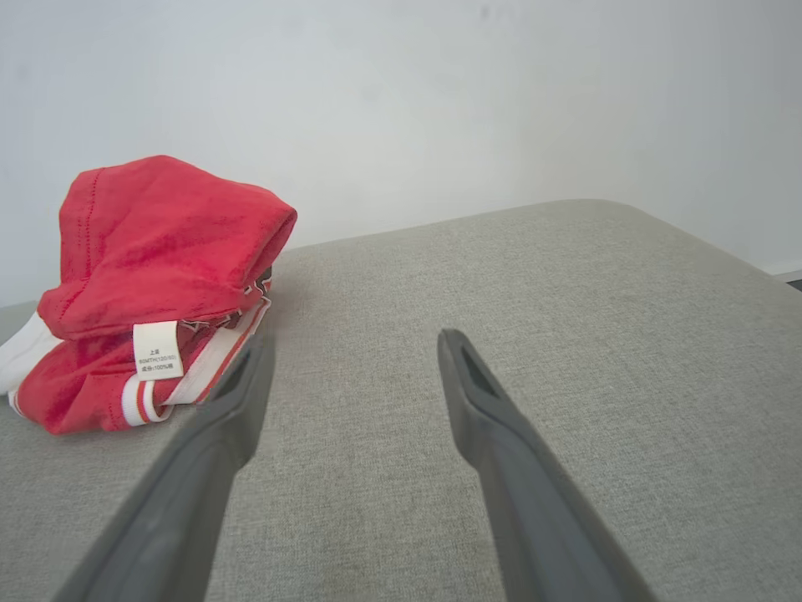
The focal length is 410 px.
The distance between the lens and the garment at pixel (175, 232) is 0.25 m.
